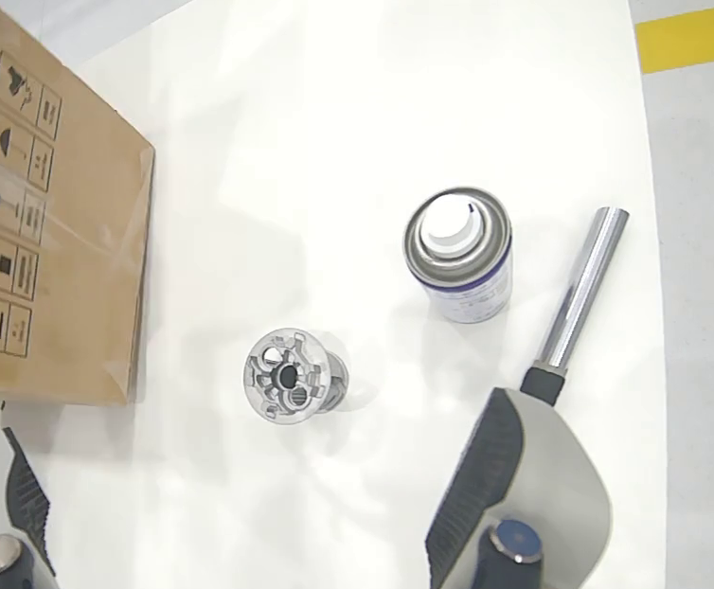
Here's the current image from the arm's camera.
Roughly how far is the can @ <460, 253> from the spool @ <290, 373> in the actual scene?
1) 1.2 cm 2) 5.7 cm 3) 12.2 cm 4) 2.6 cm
3)

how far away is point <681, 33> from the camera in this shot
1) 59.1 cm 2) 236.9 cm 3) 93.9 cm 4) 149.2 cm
3)

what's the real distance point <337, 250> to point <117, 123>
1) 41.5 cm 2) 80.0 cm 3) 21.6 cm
3)

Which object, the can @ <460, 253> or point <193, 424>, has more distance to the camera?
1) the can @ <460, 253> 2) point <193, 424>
2)

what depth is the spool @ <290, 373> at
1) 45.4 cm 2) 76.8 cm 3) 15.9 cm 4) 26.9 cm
4)

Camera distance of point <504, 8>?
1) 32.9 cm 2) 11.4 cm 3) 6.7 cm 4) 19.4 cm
1)

